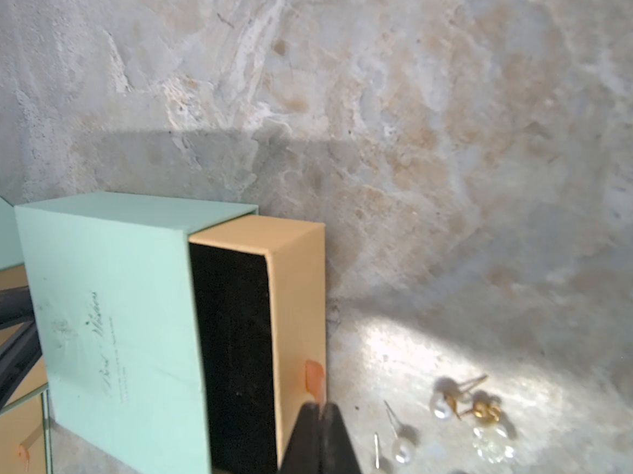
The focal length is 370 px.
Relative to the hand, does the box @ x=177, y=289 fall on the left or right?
Left.
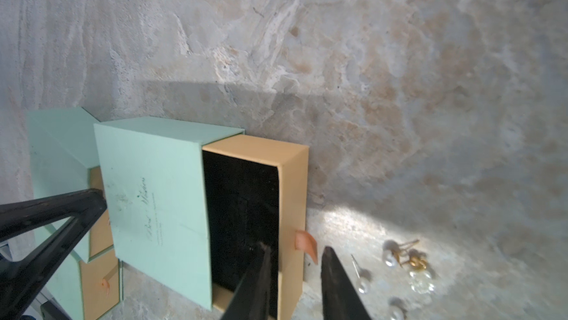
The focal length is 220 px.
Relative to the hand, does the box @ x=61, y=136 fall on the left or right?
Left.
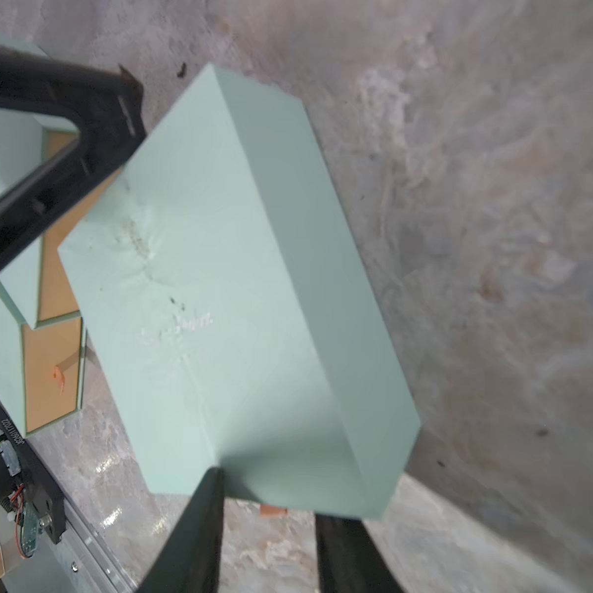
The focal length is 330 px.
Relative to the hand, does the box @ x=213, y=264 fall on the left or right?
Left.
